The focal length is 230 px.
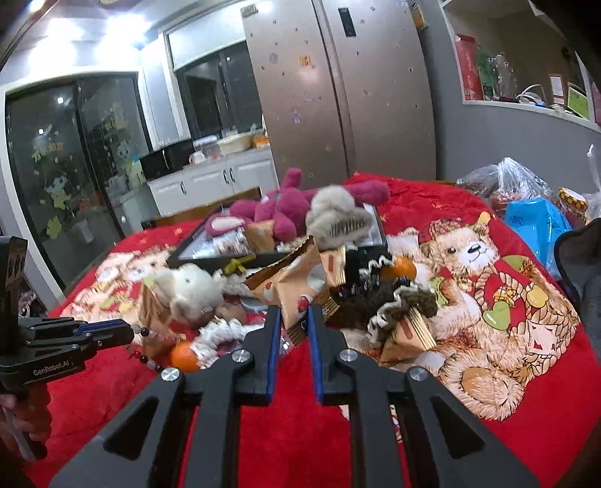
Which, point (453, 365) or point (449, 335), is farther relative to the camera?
point (449, 335)

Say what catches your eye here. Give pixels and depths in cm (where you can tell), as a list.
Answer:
- brown scrunchie (394,304): 15.4 cm
- tan snack packet (297,289): 13.0 cm
- bracelet (144,359)
- blue bag (537,225)

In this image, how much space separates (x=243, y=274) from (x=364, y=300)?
0.14 m

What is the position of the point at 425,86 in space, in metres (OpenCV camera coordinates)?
(0.666, -0.831, 0.802)

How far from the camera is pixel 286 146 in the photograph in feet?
3.72

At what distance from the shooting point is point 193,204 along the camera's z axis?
1872 mm

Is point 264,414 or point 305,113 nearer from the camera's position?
point 264,414

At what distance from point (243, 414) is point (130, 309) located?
10.42 inches

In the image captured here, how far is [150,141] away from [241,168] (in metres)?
1.26

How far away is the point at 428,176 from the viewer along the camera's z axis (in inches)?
42.08

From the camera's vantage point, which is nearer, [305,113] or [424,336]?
[424,336]

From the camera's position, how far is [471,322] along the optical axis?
0.548 feet

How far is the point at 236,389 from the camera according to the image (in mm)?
62

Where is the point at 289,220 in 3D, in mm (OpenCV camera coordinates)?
(-6, -41, 314)

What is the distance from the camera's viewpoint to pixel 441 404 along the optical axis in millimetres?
48

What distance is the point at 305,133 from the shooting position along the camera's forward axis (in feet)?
3.55

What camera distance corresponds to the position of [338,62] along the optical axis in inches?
32.85

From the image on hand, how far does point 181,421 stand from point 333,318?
0.17 metres
